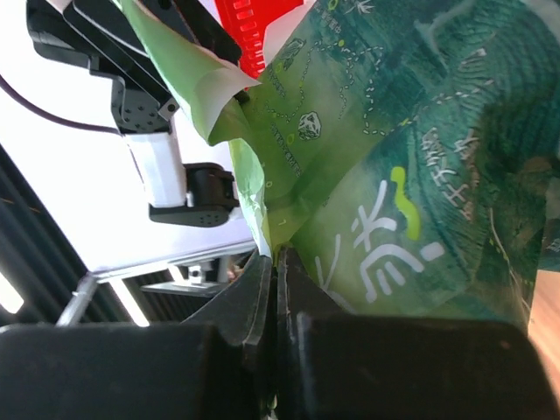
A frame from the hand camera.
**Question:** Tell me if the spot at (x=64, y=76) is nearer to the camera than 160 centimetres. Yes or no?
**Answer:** Yes.

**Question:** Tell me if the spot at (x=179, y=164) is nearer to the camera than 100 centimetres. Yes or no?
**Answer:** Yes.

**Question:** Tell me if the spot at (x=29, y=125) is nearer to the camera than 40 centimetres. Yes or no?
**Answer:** No.

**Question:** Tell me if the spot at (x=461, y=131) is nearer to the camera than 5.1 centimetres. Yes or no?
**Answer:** No.

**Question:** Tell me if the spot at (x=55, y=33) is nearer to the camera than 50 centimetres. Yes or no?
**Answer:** Yes.

